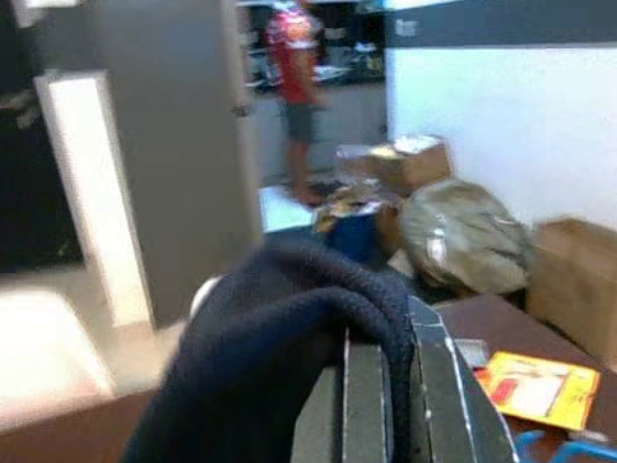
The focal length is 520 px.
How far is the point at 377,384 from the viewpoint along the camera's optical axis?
7.3 centimetres

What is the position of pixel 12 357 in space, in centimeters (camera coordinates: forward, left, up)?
(77.7, 43.0, -18.5)

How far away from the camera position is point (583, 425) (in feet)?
1.80

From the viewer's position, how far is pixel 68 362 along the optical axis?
31.17 inches

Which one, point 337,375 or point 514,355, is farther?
point 514,355

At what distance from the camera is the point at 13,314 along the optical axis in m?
0.79

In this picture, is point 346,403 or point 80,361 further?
point 80,361

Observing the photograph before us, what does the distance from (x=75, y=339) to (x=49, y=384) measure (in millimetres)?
72

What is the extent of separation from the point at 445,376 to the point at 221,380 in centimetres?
4.2

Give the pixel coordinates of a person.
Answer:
(293, 68)

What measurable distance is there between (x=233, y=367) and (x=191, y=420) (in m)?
0.02

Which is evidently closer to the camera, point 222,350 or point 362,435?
point 362,435

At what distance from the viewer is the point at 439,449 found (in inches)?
2.47

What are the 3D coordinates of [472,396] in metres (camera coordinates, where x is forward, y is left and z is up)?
(0.072, -0.024, -0.024)

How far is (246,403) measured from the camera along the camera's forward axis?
0.324ft

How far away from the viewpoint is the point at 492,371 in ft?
2.20

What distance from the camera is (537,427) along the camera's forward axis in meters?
0.58

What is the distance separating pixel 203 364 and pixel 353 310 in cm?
3.0
